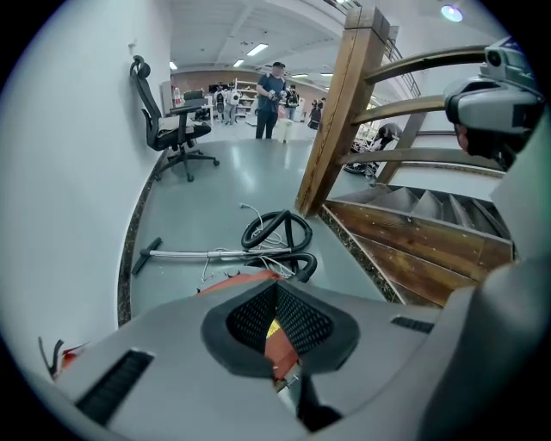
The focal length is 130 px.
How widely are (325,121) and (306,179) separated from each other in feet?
1.215

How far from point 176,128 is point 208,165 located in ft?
1.876

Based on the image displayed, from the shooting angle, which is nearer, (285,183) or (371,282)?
(371,282)

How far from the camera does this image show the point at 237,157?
5.136ft

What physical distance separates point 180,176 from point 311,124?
4.414 m

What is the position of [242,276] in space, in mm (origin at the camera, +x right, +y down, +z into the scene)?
(-71, 125, 261)

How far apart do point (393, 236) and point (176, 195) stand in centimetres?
154.6

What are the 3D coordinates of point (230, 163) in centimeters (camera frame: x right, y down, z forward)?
(-53.3, -65.1, 142.7)

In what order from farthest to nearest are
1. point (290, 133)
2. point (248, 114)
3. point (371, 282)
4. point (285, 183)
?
1. point (248, 114)
2. point (290, 133)
3. point (285, 183)
4. point (371, 282)

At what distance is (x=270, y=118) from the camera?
2266 millimetres

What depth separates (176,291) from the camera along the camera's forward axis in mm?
501

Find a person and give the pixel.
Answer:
(273, 99)

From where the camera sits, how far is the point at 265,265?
65.8cm

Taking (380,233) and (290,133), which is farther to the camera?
(290,133)

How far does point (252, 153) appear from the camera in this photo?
1699mm

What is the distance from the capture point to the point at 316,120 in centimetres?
362.0

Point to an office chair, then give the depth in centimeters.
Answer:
[176, 130], 78.2 centimeters

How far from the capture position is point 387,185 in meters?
1.397

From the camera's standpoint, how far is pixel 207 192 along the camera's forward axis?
1021mm
